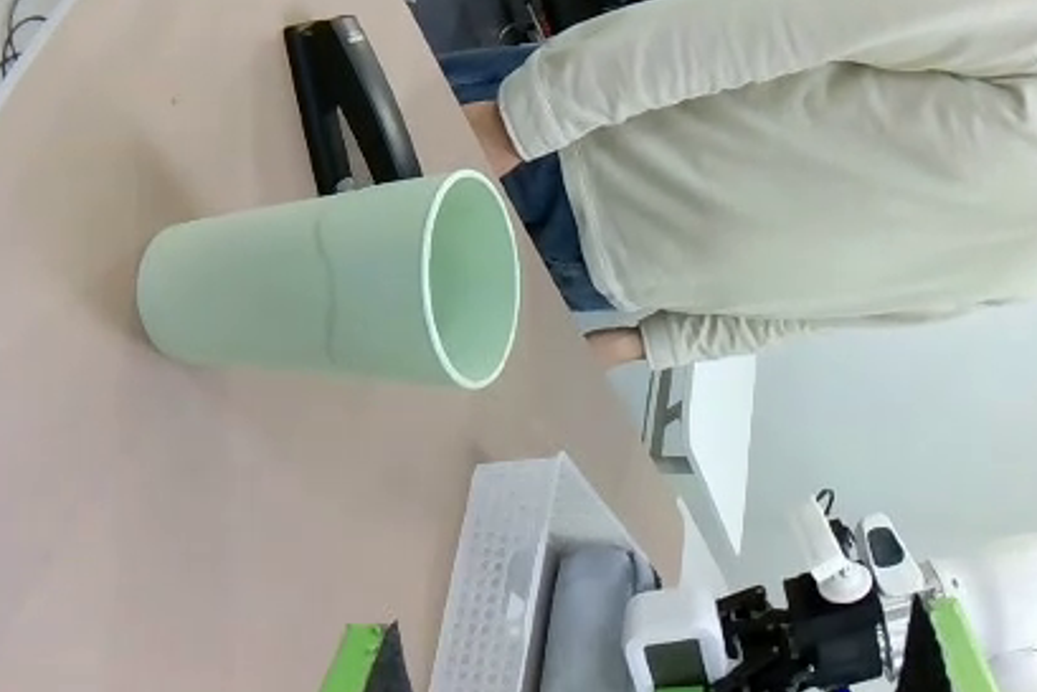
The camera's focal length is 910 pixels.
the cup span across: 0.07 meters
